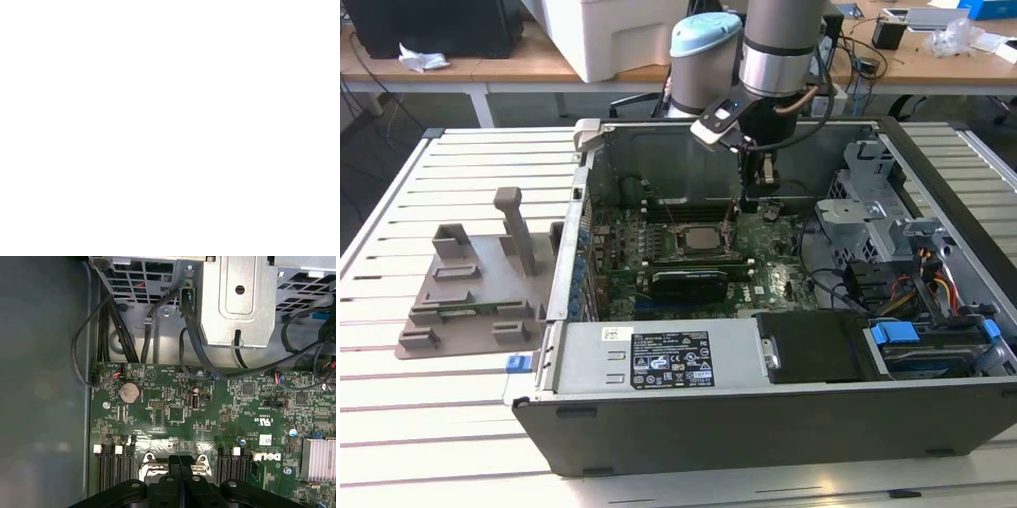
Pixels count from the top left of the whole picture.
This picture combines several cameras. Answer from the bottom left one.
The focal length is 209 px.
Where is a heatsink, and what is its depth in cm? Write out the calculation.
Location: (319, 457)
Endpoints: (318, 439), (318, 481)
Size in the image = 481 - 439 = 42 px
Actual size ~ 4.6 cm
Depth = focal length * actual size / size in the image = 209 * 4.6 / 42 = 22.9 cm
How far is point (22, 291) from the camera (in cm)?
10.9
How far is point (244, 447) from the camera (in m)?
0.205
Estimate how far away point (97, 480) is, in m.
0.217
